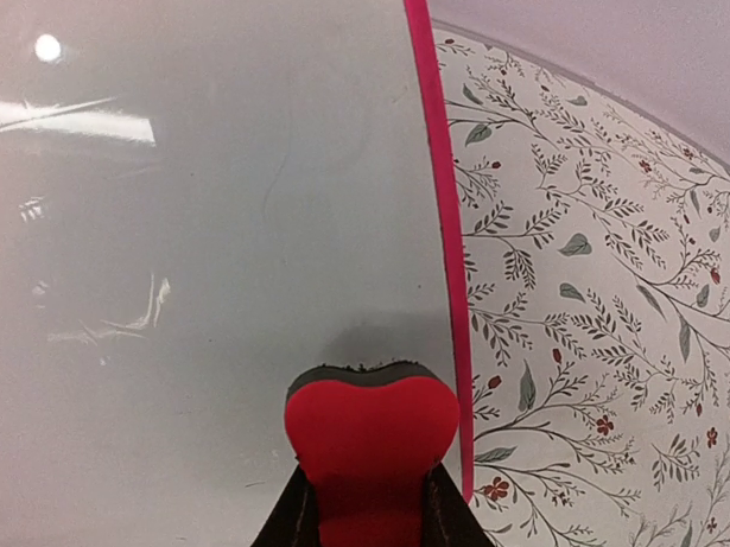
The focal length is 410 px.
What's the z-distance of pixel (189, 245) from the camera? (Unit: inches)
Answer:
Approx. 3.8 in
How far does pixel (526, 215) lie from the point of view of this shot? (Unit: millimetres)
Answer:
Approx. 283 mm
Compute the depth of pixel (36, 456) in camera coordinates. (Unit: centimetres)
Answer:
Approx. 10.5 cm
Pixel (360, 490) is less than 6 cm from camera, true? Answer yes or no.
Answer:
No
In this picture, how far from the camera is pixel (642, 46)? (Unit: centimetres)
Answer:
Approx. 30.0 cm
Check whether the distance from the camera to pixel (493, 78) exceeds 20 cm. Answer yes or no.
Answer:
Yes
